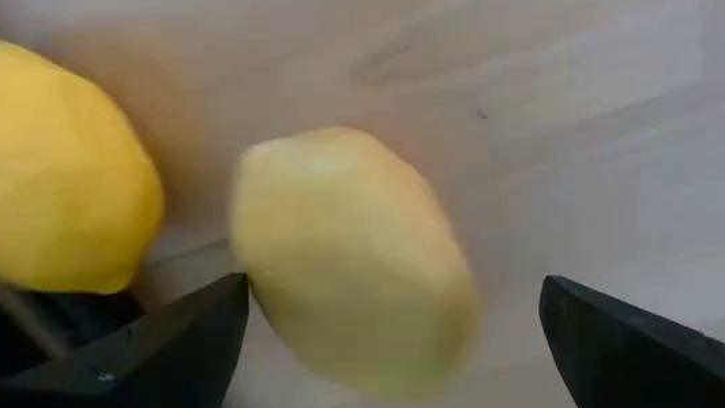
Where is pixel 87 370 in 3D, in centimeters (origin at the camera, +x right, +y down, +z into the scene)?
(-3.8, 2.3, 5.8)

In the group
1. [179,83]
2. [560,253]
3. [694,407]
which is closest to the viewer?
[694,407]

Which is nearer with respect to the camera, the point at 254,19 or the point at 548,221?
the point at 254,19

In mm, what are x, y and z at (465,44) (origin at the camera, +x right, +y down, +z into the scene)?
(27, -41, 117)

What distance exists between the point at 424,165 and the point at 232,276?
0.065 metres

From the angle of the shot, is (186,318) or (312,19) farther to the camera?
(312,19)

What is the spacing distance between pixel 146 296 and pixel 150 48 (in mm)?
96

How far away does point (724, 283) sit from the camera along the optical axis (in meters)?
0.151

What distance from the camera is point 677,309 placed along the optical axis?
0.516 feet

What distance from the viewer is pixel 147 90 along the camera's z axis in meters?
0.126

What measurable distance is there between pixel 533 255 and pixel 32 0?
16.6 centimetres

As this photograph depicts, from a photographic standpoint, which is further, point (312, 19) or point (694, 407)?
point (312, 19)

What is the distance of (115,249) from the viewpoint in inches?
4.51

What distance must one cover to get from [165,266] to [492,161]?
0.392 feet

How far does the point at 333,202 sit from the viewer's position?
0.104m

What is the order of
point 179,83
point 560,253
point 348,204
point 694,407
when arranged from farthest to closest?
point 560,253 > point 179,83 > point 348,204 > point 694,407

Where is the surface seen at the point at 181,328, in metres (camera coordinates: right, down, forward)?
(-0.032, 0.022, 0.075)

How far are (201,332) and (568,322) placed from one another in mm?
71

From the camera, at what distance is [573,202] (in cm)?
13.8

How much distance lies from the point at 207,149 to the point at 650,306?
0.159 metres

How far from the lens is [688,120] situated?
0.125m

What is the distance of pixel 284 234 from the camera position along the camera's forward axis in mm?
108

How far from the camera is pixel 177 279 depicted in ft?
0.530
